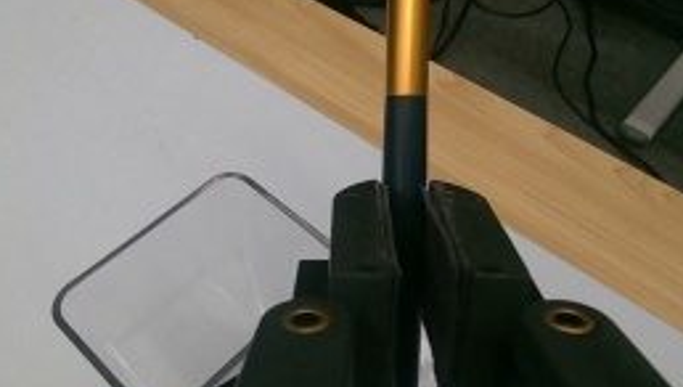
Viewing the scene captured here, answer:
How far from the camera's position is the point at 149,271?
15.8 cm

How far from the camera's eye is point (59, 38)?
36.8 centimetres

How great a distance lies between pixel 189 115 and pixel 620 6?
1638 mm

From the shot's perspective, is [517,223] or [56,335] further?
[517,223]

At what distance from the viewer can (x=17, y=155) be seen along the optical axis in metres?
0.31

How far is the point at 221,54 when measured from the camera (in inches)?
14.19

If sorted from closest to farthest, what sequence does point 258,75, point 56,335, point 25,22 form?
1. point 56,335
2. point 258,75
3. point 25,22

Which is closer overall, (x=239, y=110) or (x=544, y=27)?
(x=239, y=110)

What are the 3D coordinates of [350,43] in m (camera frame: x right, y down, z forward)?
(0.007, -0.102, 0.398)

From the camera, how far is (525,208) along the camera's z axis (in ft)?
1.02

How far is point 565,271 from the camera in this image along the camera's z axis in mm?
263

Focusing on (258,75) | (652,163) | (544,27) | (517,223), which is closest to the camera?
(517,223)

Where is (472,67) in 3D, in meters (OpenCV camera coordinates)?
(0.331, -0.316, 1.455)

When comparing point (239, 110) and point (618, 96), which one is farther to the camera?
point (618, 96)

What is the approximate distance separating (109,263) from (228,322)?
0.146ft

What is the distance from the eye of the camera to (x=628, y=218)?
308mm

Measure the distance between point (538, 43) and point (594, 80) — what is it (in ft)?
0.59

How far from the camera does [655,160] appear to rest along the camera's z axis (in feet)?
4.14

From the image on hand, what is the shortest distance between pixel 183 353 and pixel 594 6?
1.74m

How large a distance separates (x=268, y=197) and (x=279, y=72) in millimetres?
234

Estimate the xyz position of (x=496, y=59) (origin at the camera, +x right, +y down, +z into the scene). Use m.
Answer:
(0.397, -0.340, 1.473)

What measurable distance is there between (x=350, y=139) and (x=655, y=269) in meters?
0.17

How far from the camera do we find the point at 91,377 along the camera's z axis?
234 millimetres
